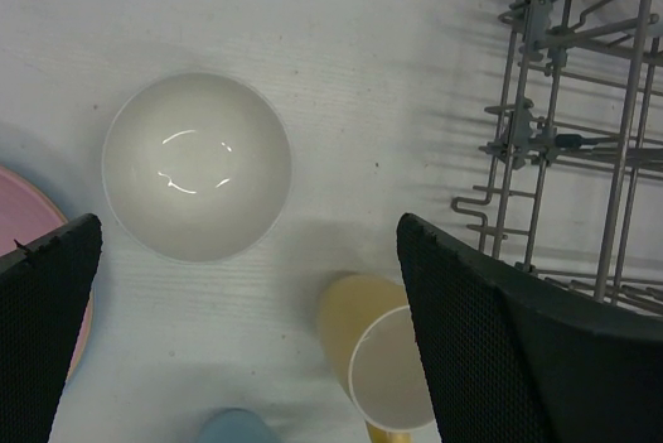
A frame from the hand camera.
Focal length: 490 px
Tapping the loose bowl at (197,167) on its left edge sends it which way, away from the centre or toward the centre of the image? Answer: toward the centre
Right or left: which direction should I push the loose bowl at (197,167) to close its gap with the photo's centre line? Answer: right
